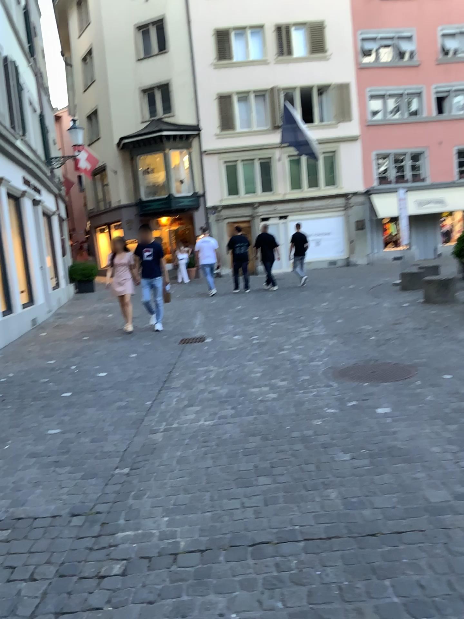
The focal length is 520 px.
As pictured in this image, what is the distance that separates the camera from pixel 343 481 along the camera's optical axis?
8.57ft

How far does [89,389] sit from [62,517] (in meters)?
2.38

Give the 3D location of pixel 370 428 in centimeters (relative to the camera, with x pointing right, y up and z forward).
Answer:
(88, -80, 329)

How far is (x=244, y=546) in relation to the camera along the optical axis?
7.04 ft

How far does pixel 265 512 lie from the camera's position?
2389mm

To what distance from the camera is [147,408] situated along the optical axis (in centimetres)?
421

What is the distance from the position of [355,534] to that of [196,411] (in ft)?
6.77

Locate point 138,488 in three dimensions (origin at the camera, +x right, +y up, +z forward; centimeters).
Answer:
(-51, -101, 280)

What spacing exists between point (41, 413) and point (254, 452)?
2.06m

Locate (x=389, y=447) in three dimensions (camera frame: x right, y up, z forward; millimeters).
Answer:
(907, -829, 2965)

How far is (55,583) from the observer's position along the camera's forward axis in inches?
81.7

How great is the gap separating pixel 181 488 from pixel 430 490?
1.24 m

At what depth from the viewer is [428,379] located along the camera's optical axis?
13.8ft

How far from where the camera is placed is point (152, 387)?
4.84 meters

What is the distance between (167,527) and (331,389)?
7.16 feet

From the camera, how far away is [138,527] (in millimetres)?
2408

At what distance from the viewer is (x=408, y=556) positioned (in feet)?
6.46
